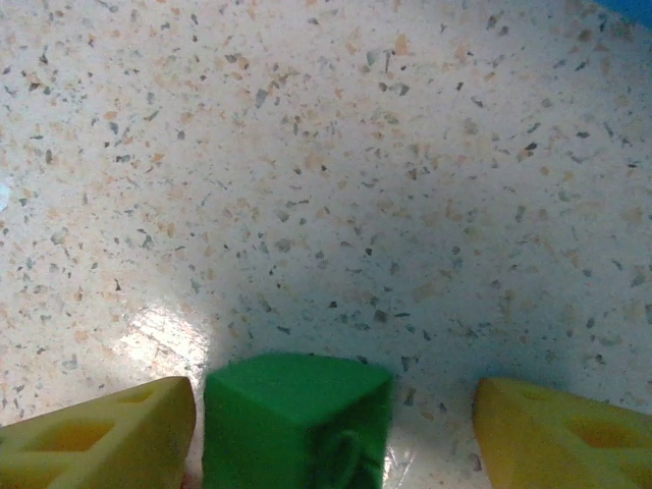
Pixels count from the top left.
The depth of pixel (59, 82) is 0.104 m.
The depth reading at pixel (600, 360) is 0.088 m.
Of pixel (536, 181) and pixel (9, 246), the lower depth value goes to pixel (536, 181).
